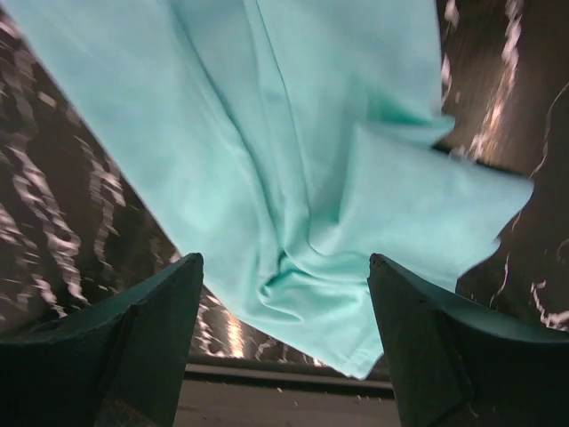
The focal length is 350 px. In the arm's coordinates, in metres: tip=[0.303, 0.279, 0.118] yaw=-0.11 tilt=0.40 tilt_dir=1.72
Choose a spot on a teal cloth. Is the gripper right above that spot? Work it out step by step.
Teal cloth: at (271, 126)
Going straight down, the gripper lands at: (303, 166)
Offset right in the image ≈ -0.022 m
Offset up in the image ≈ 0.030 m
Image right, in the arm's axes = (cos(yaw), sin(yaw)) = (cos(-0.11), sin(-0.11)) = (0.994, -0.110)
Image up, in the arm's axes = (-sin(yaw), cos(yaw)) = (0.110, 0.994)
Move = offset right × image right + offset up × image up = -0.022 × (0.994, -0.110) + 0.030 × (0.110, 0.994) = (-0.019, 0.032) m
New position = tip + move = (0.303, 0.279) + (-0.019, 0.032) = (0.284, 0.311) m
Distance to move = √((-0.019)² + 0.032²) = 0.037 m
Lined up (within 0.02 m)? 0.037 ≥ 0.02, so no
